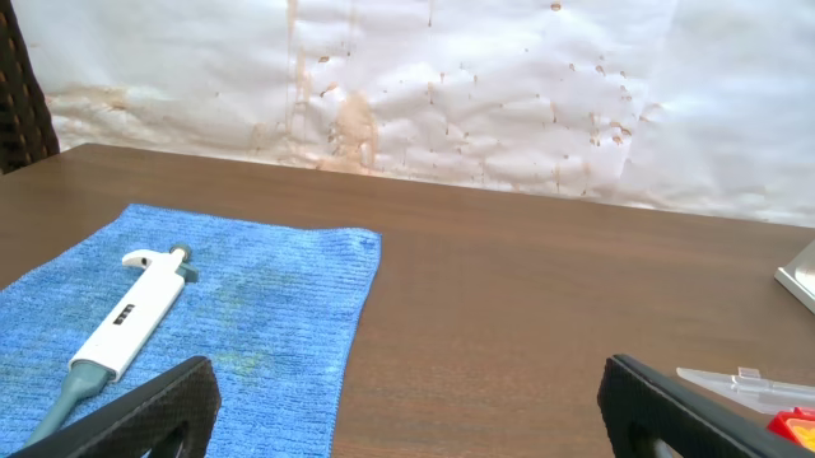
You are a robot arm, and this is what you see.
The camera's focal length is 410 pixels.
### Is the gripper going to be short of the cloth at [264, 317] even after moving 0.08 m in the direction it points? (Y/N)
Y

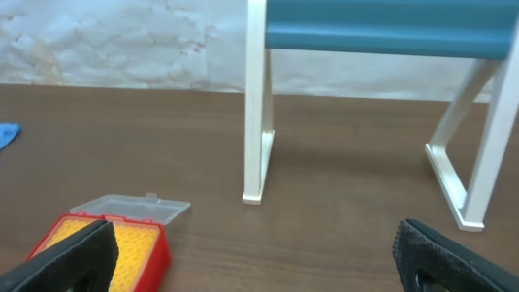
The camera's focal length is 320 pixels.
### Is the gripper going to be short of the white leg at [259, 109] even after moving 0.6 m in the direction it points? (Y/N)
N

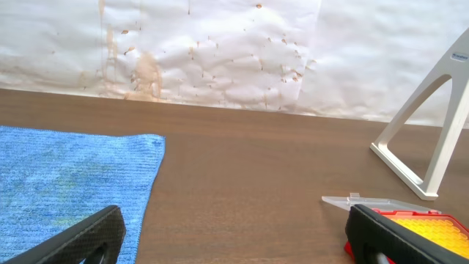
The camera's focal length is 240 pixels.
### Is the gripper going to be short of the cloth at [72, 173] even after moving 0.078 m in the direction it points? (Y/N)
Y

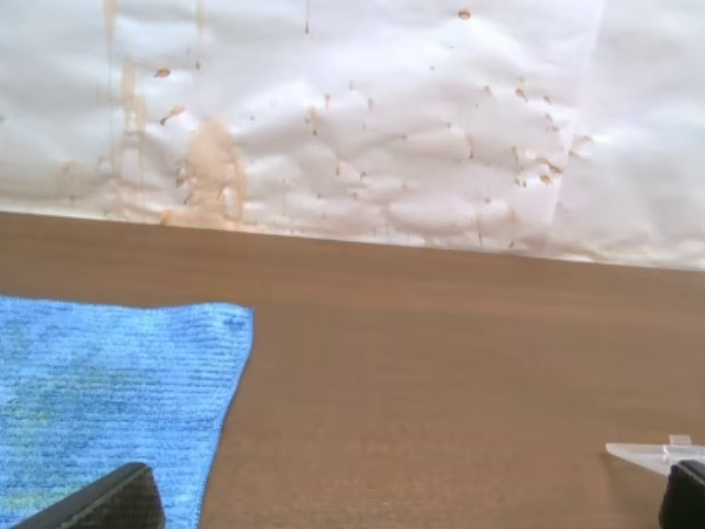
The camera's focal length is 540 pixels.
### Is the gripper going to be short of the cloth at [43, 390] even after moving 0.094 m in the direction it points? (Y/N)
Y

